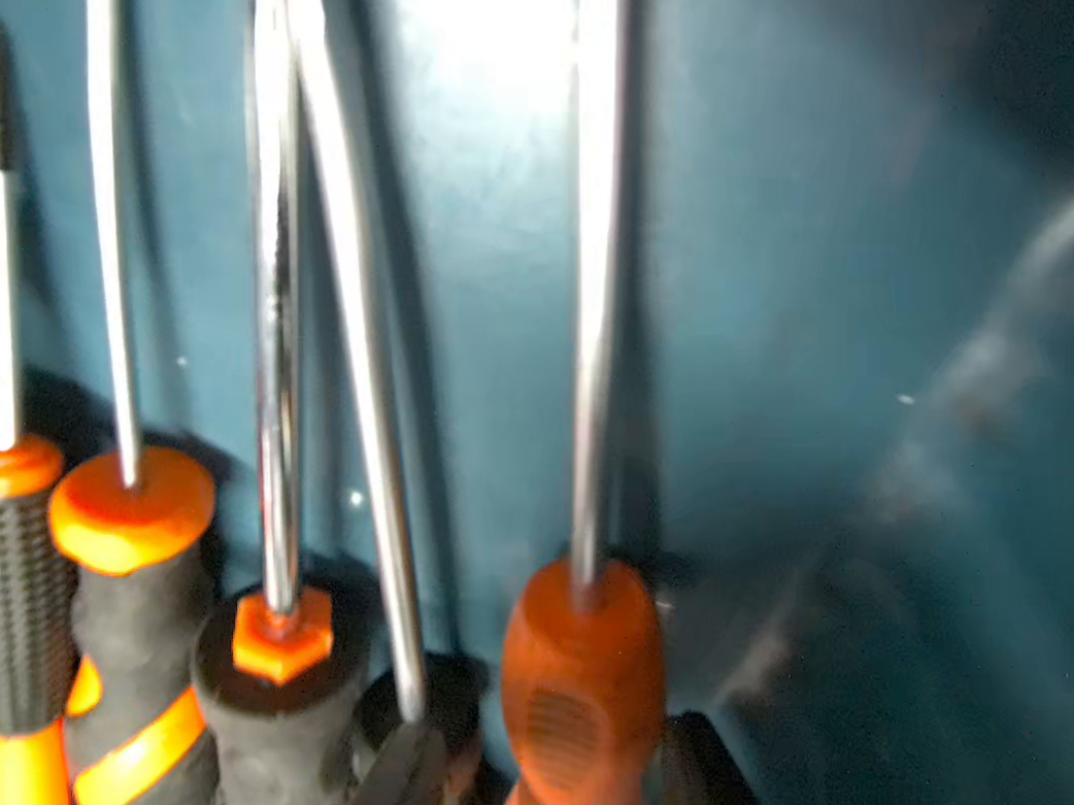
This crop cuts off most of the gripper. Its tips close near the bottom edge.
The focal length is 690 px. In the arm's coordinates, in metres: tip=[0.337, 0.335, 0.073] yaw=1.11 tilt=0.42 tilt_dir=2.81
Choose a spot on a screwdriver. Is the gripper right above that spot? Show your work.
Screwdriver: pixel (578, 661)
Where the gripper would land: (583, 783)
Error right in the image ~ -0.001 m
Error up in the image ~ 0.018 m
Image right, in the arm's axes = (cos(yaw), sin(yaw)) = (cos(1.11), sin(1.11)) = (0.445, 0.896)
Image up, in the arm's axes = (-sin(yaw), cos(yaw)) = (-0.896, 0.445)
Move = error right * image right + error up * image up = -0.001 * (0.445, 0.896) + 0.018 * (-0.896, 0.445) = (-0.017, 0.007) m
Target = tip + move = (0.337, 0.335) + (-0.017, 0.007) = (0.320, 0.342) m
Distance to move = sqrt((-0.017)**2 + 0.007**2) = 0.018 m
Lined up (within 0.02 m)? 0.018 < 0.02, so yes
